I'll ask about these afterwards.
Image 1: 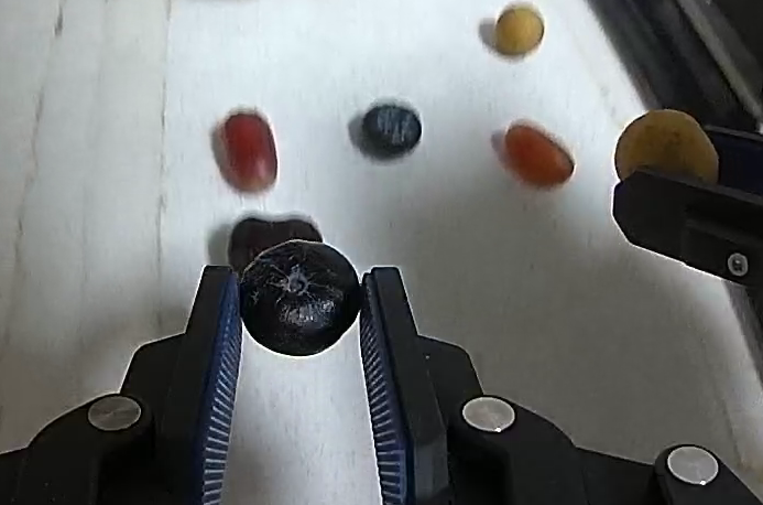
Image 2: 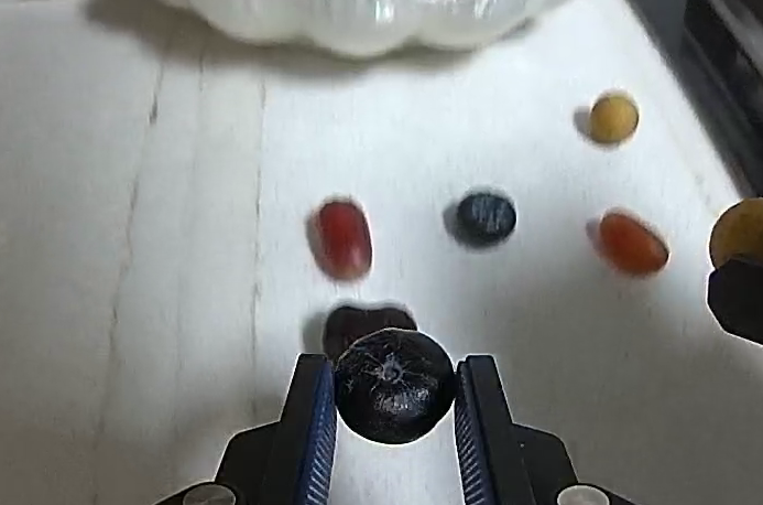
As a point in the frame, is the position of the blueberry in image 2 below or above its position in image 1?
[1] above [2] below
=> 2
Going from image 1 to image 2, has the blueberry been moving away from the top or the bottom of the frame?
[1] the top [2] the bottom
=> 1
